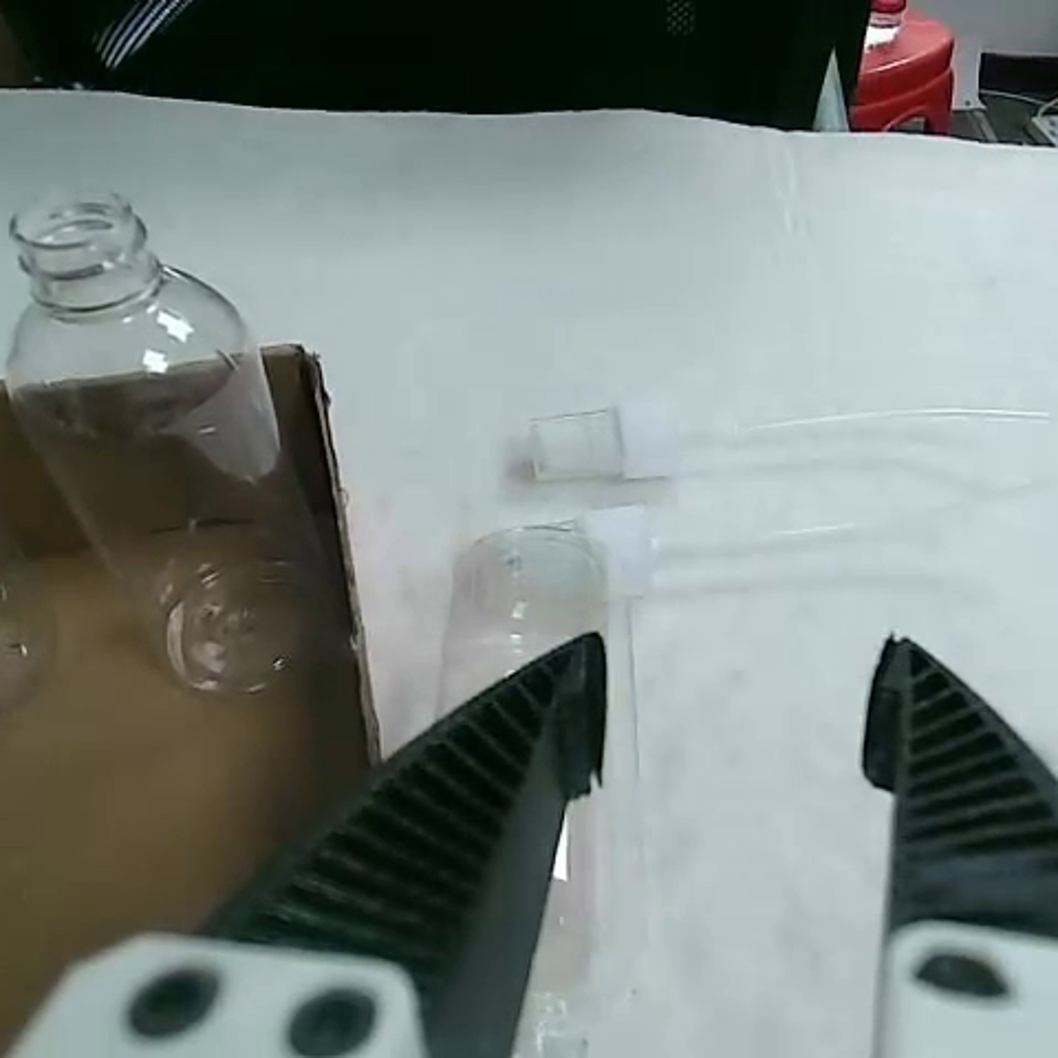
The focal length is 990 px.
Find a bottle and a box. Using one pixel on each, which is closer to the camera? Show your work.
Bottle: at (137, 373), depth: about 16.0 cm
Box: at (111, 805), depth: about 20.9 cm
Comparison: 16.0 < 20.9
Closer: bottle
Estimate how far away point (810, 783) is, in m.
0.228
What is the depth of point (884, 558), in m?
0.276
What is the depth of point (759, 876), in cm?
21.2
